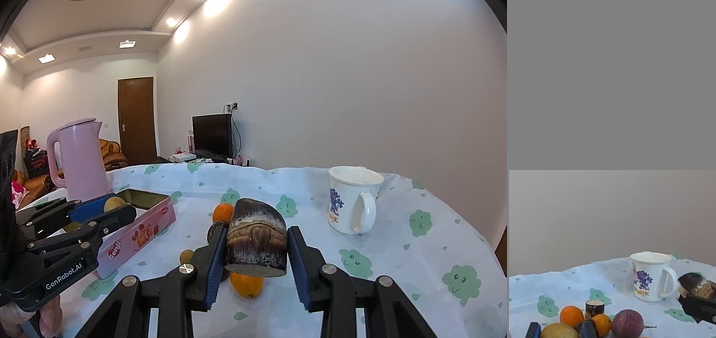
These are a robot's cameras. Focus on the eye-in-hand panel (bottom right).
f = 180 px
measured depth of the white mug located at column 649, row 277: 0.4 metres
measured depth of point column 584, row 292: 0.4 metres
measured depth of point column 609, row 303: 0.4 metres
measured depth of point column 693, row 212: 1.3 metres
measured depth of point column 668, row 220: 1.3 metres
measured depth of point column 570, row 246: 1.4 metres
